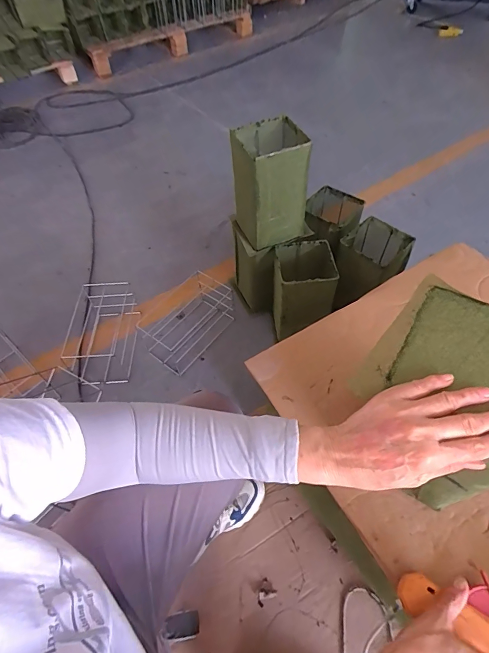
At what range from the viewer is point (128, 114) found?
1.986 m

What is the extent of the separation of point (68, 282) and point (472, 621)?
4.517 ft

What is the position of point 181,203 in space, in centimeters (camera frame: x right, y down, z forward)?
(-26.0, -50.3, 150.0)

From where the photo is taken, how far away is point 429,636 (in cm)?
36.8

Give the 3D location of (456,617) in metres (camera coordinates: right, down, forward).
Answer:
(0.235, 0.322, 0.405)

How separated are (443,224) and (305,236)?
2.344 feet

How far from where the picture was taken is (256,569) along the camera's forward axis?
2.436 feet

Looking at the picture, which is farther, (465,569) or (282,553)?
(282,553)

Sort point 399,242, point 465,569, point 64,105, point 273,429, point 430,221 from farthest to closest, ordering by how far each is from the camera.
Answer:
1. point 64,105
2. point 430,221
3. point 399,242
4. point 465,569
5. point 273,429

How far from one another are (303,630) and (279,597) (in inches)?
2.55

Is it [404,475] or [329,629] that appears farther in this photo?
[329,629]

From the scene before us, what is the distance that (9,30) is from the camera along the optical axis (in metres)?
1.950

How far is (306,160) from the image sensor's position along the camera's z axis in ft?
2.632

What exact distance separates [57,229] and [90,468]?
1.425 m

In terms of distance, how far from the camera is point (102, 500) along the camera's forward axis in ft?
1.420

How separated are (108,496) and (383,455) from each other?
0.316 m

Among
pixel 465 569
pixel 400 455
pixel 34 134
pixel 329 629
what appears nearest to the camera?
pixel 400 455

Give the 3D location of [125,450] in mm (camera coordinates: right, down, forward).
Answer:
(-120, 125, 370)

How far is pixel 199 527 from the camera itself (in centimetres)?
47.1

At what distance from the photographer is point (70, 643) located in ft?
0.869

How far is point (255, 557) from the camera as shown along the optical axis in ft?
2.477

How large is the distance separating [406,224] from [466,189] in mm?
266

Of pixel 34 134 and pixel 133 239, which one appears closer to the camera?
pixel 133 239
